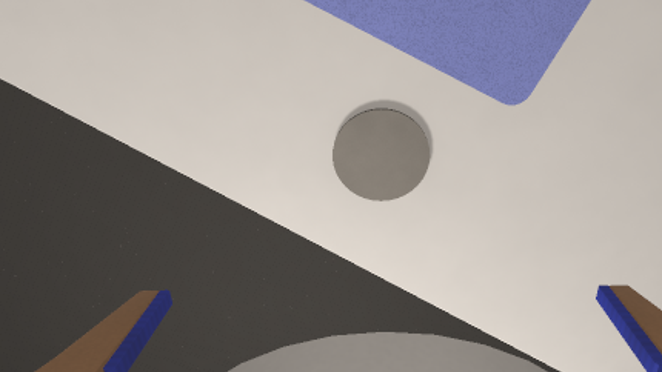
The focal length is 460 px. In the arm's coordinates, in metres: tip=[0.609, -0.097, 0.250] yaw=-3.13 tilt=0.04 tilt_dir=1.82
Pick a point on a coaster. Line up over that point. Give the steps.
Coaster: pixel (381, 154)
Going straight down, the gripper lands at: (377, 69)
Gap right in the picture ≈ 0.001 m
Gap up in the picture ≈ -0.072 m
Picture right, in the arm's axes = (cos(yaw), sin(yaw)) = (cos(-3.13), sin(-3.13)) = (-1.000, -0.012)
Picture up, in the arm's axes = (-sin(yaw), cos(yaw)) = (0.012, -1.000)
Move = gap right * picture right + gap up * picture up = 0.001 * (-1.000, -0.012) + (-0.072) * (0.012, -1.000) = (-0.002, 0.072) m
Target = tip + move = (0.609, -0.097) + (-0.002, 0.072) = (0.607, -0.025) m
Distance to move = sqrt((-0.002)^2 + 0.072^2) = 0.072 m
Lined up before moving (within 0.02 m)? 0.072 >= 0.02, so no
